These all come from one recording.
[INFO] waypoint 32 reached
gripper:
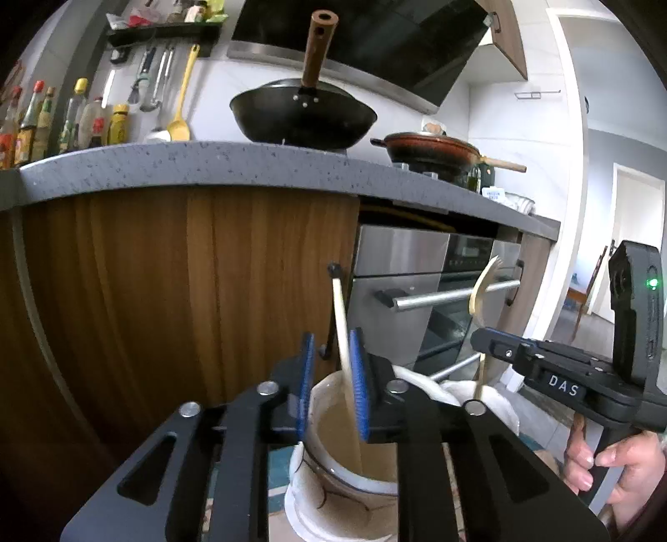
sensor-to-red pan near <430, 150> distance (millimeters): 632
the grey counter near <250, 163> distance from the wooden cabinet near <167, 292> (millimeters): 172
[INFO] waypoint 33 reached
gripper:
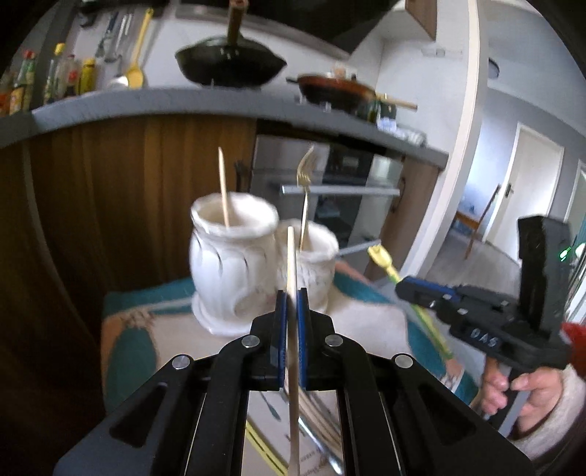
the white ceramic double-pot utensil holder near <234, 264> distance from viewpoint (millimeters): 194
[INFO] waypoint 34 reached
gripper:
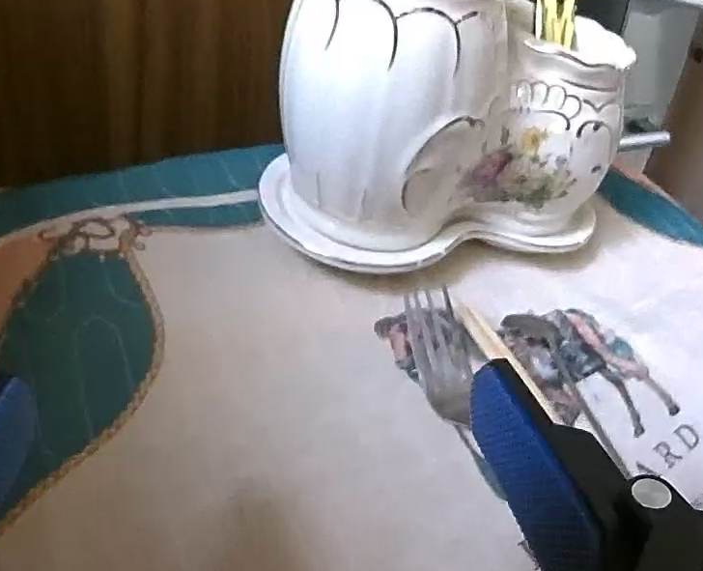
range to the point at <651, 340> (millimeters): 279
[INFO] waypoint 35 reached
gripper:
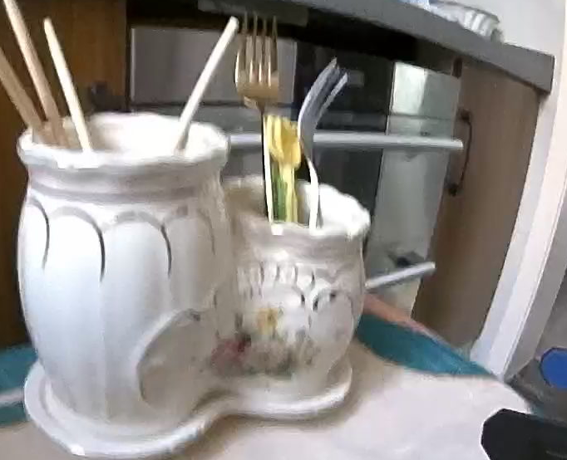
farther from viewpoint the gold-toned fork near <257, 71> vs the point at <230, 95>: point at <230, 95>
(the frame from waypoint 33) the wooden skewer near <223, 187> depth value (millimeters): 231
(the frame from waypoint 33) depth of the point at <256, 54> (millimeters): 434
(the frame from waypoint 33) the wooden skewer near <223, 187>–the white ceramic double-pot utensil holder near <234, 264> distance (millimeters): 90
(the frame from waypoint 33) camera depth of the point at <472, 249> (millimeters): 2226
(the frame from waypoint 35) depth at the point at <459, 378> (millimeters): 344
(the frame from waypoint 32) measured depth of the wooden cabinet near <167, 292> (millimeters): 251
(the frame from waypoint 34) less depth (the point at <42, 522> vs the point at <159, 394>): point at <42, 522>
